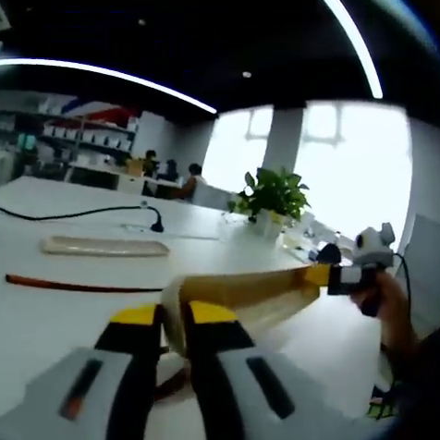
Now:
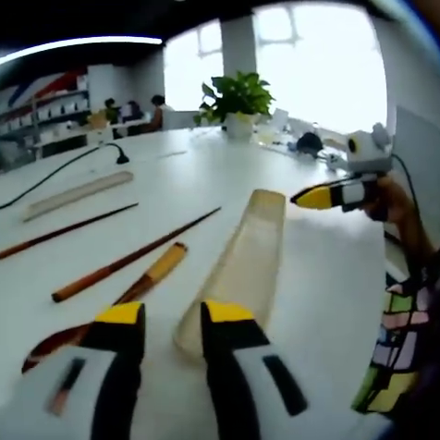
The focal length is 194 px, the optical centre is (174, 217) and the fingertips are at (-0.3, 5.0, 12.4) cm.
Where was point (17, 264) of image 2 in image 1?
[27, 302]
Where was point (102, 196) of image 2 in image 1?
[130, 263]
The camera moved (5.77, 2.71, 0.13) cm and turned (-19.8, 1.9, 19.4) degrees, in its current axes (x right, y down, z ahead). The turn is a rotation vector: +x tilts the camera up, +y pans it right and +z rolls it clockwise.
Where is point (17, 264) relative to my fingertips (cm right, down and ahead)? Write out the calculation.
In image 1: (27, 302)
Lens distortion: too large to triangulate
Depth ≈ 17.1 cm
Right of the camera ≈ -19.1 cm
Down from the camera ≈ 5.7 cm
From the fingertips = (right, down, depth) − fingertips = (-19.1, 5.7, 17.1) − (-0.3, 5.0, 12.4) = (-18.8, 0.7, 4.7) cm
Between the fingers? no
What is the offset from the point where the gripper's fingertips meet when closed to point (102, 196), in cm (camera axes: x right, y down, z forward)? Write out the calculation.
In image 1: (130, 263)
Lens distortion: too large to triangulate
Depth ≈ 32.0 cm
Right of the camera ≈ -12.7 cm
Down from the camera ≈ -3.8 cm
From the fingertips = (right, down, depth) − fingertips = (-12.7, -3.8, 32.0) − (-0.3, 5.0, 12.4) = (-12.4, -8.8, 19.6) cm
Between the fingers? no
